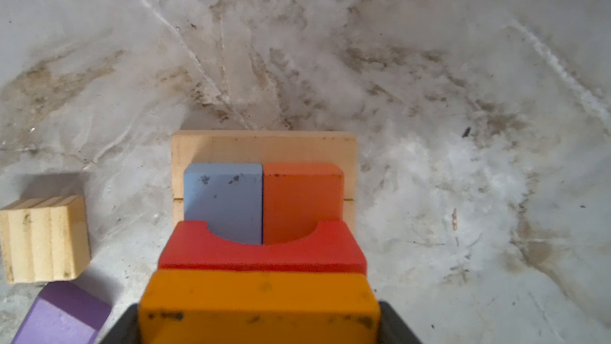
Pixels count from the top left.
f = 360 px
Q: Is the orange block at (304, 189) down or up from the red arch block at (328, 250) as it appears in the image? Return JSON.
A: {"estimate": "up"}
Q: right or left: where does the orange block at (304, 189) have to go to get to the purple cube at (65, 318)? Return JSON.
A: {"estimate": "left"}
Q: To bring the light blue block at (223, 189) to the red arch block at (328, 250), should the robot move it toward the left or the right side of the image? Return JSON.
A: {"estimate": "right"}
